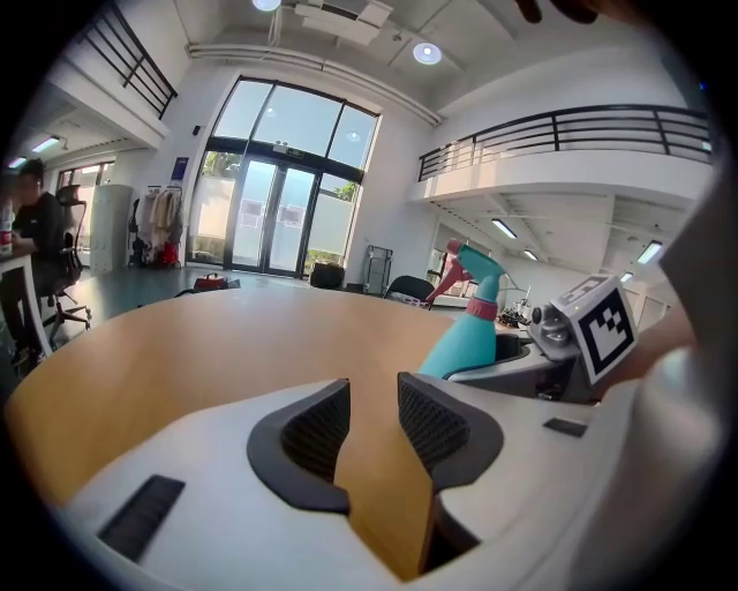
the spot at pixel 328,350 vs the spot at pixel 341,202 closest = The spot at pixel 328,350
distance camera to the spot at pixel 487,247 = 5.4 meters
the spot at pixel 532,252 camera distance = 4.1 meters
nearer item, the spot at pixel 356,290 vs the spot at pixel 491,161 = The spot at pixel 491,161
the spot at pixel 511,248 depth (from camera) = 5.0 meters
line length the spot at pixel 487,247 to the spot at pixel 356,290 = 4.9 meters
